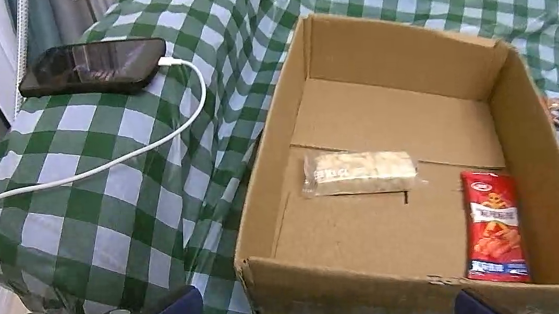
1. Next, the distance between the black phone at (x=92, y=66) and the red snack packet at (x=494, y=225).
428 mm
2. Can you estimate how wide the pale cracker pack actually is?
44 mm
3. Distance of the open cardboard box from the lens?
262 mm
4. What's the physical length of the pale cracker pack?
115 mm
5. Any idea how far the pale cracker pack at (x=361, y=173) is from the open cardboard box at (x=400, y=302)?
159 mm
